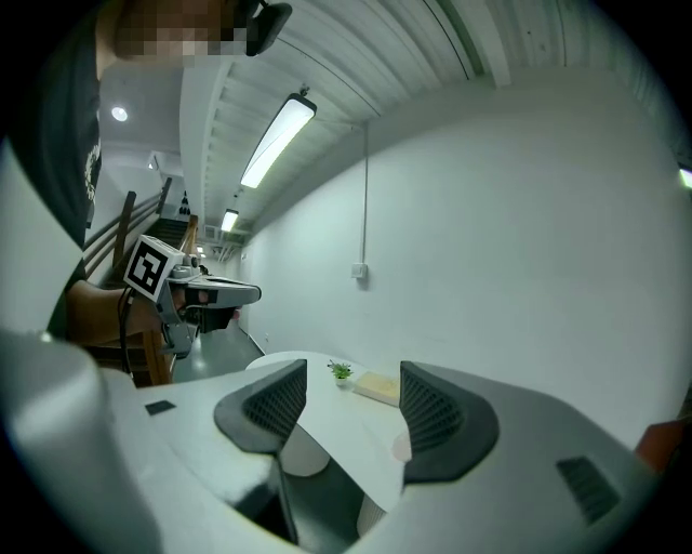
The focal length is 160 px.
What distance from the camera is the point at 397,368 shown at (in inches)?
30.12

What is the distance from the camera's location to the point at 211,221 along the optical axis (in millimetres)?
3000

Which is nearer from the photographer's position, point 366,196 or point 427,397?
point 427,397

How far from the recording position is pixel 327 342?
117.1 cm

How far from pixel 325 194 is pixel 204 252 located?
4765mm

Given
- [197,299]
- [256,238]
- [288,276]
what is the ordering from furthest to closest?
[256,238], [288,276], [197,299]

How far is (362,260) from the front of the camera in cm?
98.7

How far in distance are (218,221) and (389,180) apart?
4019mm

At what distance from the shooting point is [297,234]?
1627 mm

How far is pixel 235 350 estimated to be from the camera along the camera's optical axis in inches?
93.76

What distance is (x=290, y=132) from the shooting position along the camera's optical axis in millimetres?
844

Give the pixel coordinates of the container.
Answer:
(399, 447)

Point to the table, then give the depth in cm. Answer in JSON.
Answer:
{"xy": [341, 427], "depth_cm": 43.6}

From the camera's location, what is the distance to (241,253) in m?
3.850

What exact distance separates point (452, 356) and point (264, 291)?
2.365m

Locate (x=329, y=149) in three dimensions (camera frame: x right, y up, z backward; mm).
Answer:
(-180, 1285, -1380)

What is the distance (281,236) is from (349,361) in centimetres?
167.2

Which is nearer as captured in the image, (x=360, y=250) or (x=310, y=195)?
(x=360, y=250)

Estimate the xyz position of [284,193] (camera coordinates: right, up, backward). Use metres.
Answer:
(-0.869, 1.189, -2.044)
